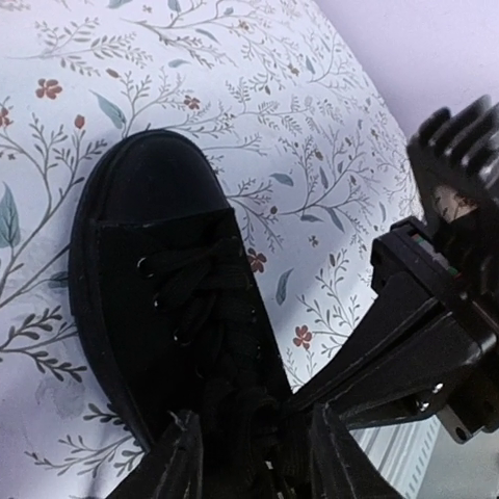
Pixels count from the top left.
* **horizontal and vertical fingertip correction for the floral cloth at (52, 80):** Left 12.0 centimeters; up 10.1 centimeters
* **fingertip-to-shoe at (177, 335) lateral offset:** Left 3.2 centimeters
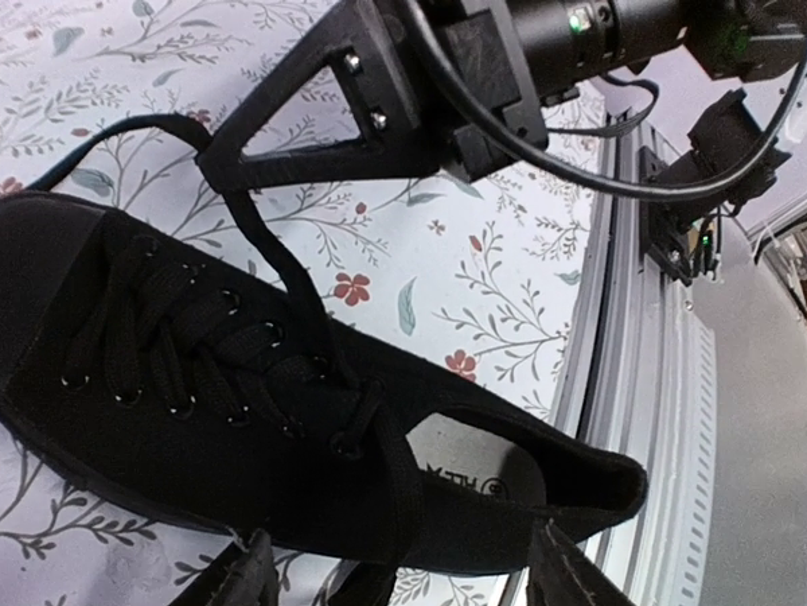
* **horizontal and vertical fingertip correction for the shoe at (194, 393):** Left 5.7 centimeters; up 1.8 centimeters
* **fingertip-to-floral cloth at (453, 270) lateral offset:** Right 2.7 centimeters
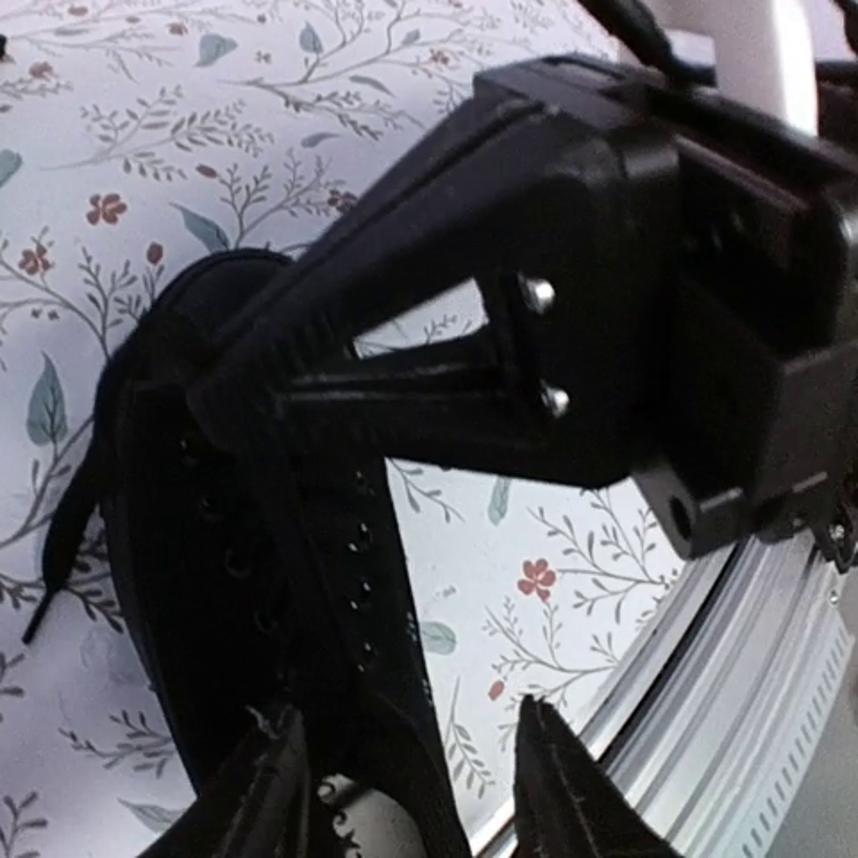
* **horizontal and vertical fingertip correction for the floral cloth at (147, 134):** Left 11.5 centimeters; up 10.1 centimeters
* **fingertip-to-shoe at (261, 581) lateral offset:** Left 3.9 centimeters
